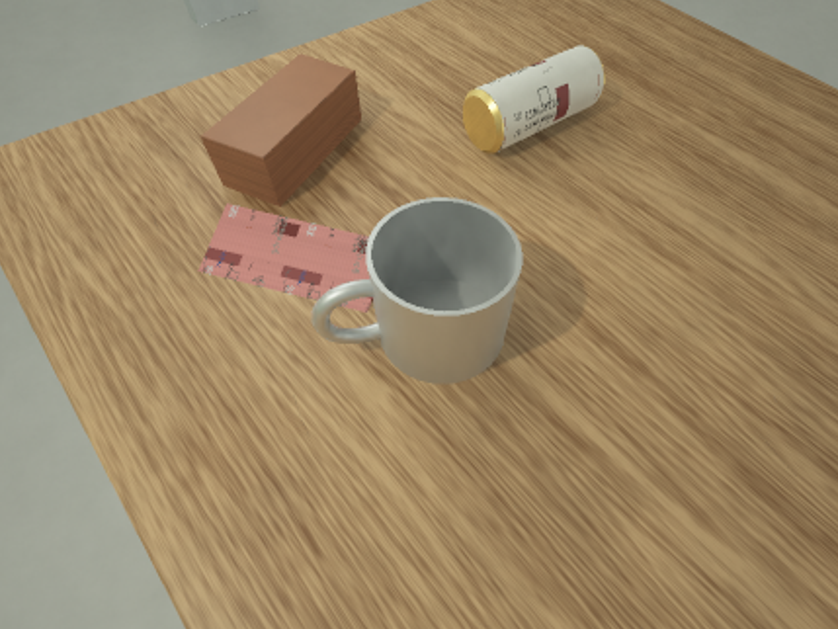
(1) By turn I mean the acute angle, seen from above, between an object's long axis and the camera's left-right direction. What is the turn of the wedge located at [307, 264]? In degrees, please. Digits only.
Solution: 17
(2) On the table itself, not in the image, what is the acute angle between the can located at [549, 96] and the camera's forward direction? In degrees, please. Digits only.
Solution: 56
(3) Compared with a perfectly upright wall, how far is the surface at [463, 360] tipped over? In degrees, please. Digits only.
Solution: 0
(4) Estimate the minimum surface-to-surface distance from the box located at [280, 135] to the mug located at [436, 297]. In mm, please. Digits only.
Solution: 128
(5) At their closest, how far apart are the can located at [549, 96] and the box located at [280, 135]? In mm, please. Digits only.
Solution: 94
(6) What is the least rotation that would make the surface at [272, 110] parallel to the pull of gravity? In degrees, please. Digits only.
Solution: 90
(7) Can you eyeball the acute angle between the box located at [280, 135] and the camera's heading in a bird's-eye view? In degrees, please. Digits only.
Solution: 28
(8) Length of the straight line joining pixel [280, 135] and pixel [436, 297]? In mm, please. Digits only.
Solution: 170
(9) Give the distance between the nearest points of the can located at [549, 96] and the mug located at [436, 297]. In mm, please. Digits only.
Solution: 137
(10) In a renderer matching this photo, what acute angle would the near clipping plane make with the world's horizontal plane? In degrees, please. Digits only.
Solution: 35
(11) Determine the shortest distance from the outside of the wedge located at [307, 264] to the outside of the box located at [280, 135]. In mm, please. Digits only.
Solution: 23
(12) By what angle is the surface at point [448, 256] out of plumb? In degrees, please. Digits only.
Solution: 0
